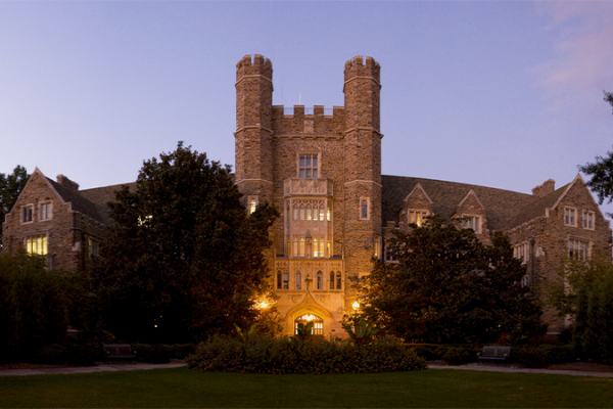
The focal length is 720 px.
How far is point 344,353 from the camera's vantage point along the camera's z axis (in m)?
24.3

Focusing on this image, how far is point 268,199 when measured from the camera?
5044 cm

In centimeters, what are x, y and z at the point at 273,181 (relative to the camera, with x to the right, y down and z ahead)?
(-239, -165, 5147)

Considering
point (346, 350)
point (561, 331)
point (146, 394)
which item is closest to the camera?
point (146, 394)

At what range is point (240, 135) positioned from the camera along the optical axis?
51312mm

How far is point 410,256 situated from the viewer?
4000cm

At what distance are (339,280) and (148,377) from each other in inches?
1137

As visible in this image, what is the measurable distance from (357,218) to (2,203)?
90.8 feet

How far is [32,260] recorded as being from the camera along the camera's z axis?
31234mm

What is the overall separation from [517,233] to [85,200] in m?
31.5

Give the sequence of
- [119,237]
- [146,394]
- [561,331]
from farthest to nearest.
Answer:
[561,331]
[119,237]
[146,394]

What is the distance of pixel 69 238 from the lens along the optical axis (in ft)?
149

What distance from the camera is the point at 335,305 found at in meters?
49.1

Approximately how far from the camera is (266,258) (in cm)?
4834

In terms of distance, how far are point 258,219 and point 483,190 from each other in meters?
26.3

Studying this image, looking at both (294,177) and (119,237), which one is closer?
(119,237)

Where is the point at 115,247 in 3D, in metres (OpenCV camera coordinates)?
(-9.93, 2.26, 37.34)

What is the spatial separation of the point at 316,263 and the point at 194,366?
992 inches

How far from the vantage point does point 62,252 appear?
45.6 meters

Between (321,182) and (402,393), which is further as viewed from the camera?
(321,182)

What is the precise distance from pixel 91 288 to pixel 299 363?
59.4 ft

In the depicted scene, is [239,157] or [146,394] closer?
[146,394]

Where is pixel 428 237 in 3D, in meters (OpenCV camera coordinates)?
(6.68, 1.82, 39.22)
